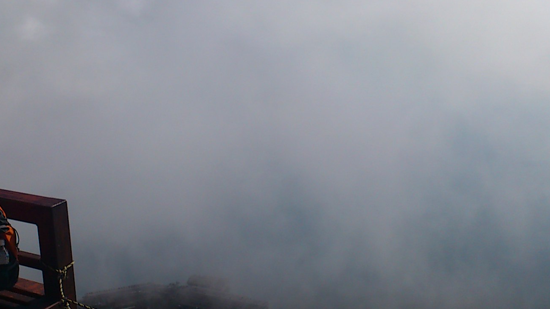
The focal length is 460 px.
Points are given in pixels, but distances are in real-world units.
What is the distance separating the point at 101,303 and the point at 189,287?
5.58 metres

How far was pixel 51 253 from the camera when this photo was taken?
11.2ft

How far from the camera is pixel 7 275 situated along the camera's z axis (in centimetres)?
304

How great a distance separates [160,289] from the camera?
19.6 metres

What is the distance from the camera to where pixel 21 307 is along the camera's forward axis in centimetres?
351

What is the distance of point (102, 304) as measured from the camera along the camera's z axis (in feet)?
52.3

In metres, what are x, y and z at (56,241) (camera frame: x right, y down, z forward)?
(-1.68, 0.67, 3.40)

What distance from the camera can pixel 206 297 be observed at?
19378 millimetres

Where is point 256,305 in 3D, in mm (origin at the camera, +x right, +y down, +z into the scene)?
(-825, 6302, 19499)

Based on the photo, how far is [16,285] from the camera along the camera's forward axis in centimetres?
385

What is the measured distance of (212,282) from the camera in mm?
26285

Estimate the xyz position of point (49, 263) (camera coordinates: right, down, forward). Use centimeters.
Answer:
(-176, 85, 344)

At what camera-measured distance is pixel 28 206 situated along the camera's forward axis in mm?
3445

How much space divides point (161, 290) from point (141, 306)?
378cm
